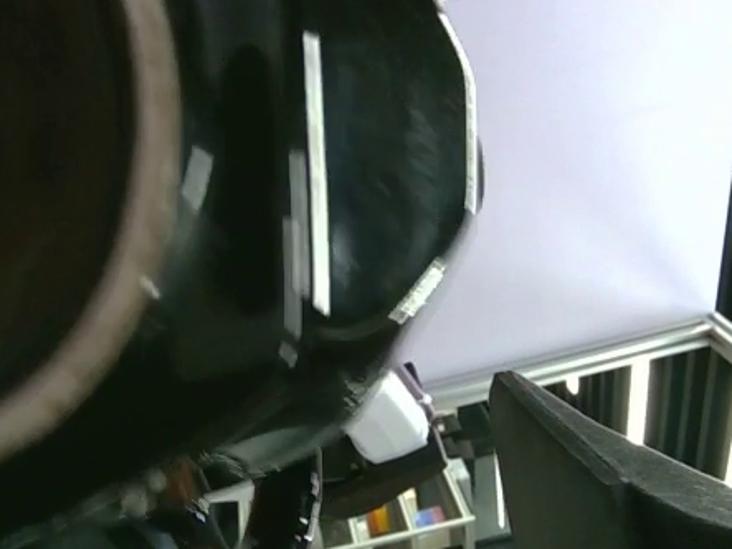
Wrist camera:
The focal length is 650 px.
(1) Could you estimate how far point [514, 116] is from the camera, in cm?
Solution: approximately 74.6 cm
(2) am i right that point [471, 498] is further from camera than point [514, 430]
(yes/no)
Solution: yes
(3) What's the camera depth reading for point [643, 381], in cm?
Solution: approximately 266.4 cm
(4) Of the two, point [721, 336] and point [668, 480], which is closest to the camera?
Solution: point [668, 480]
(5) I'm wondering how far point [514, 116] is from point [643, 381]. In cm, please.
Solution: approximately 223.4 cm
(6) What's the distance between point [514, 430] and point [668, 480], in cm?
Solution: approximately 4.0 cm
